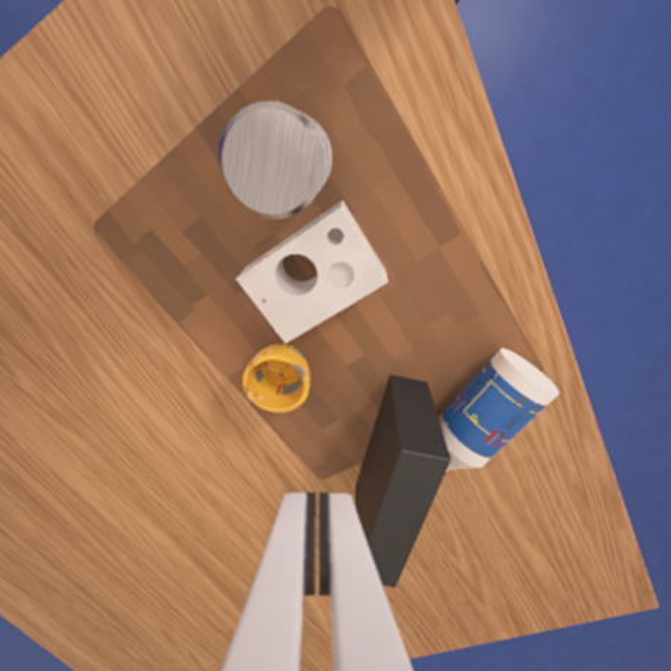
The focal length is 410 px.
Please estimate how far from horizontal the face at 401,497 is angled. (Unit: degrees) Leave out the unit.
0

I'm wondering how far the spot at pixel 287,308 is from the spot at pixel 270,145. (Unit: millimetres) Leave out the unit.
157

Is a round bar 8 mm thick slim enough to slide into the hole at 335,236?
yes

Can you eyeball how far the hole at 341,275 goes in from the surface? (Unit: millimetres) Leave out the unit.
6

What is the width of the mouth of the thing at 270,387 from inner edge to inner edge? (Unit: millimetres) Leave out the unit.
59

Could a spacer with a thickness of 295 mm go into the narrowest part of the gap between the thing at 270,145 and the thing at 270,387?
no

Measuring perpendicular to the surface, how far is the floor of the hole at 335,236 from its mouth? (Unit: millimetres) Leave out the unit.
15

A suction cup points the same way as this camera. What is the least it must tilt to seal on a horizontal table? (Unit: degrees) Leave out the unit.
25

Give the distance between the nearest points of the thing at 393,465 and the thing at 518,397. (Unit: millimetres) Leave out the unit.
14

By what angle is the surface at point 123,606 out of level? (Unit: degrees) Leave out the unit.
0

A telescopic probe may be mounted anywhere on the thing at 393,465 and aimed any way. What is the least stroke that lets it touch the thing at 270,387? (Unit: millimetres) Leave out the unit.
87

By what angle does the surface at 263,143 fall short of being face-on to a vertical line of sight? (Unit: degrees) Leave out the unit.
0

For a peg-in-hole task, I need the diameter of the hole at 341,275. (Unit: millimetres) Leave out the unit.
25

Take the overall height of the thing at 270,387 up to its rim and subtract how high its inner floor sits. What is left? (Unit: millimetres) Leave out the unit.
47

